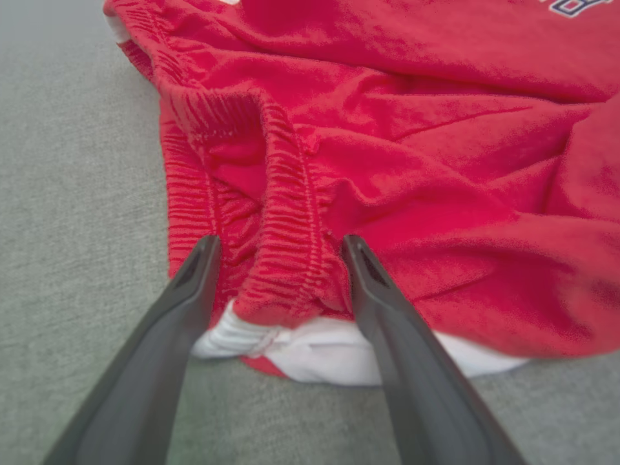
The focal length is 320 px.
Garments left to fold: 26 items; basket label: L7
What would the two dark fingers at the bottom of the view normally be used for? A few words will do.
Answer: Gripping and picking things up
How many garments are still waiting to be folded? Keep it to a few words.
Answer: 26 items
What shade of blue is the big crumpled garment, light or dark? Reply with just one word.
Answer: Red
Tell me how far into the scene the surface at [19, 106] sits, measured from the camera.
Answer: about 172 mm
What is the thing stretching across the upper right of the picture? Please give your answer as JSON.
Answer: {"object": "crumpled garment"}
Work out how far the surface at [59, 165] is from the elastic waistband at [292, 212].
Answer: about 124 mm
